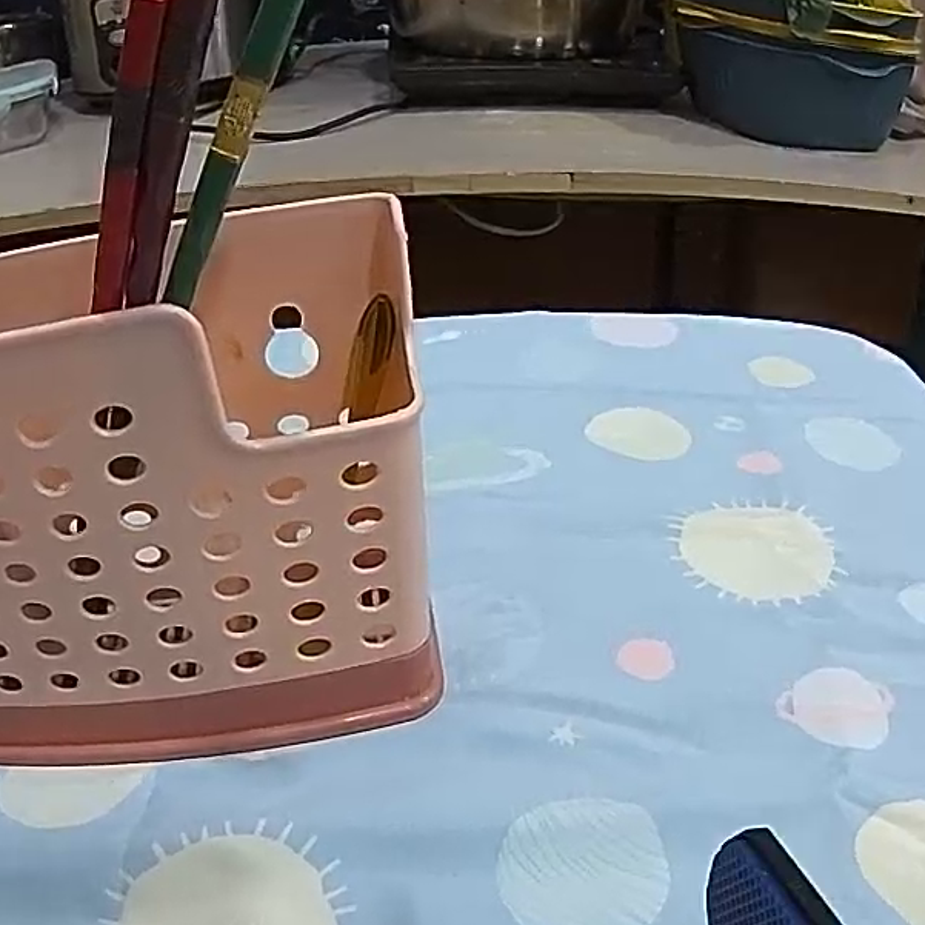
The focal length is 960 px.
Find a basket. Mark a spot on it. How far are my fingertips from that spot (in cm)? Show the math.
Where the fingertips would meet: at (331, 846), depth ≈ 12.9 cm
Basket: at (90, 539), depth ≈ 24.3 cm
Ahead = object depth − fingertip depth = 24.3 − 12.9 = 11.4 cm
Right of the fingertips ≈ -6.2 cm
Down from the fingertips ≈ -4.8 cm
Straight-line distance = √(ahead² + right² + down²) = √(11.4² + (-6.2)² + (-4.8)²) = 13.8 cm
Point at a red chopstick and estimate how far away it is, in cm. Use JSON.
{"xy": [142, 39], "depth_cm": 15.0}
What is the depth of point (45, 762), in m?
0.294
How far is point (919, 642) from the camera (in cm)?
28.7
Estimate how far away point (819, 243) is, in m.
0.732
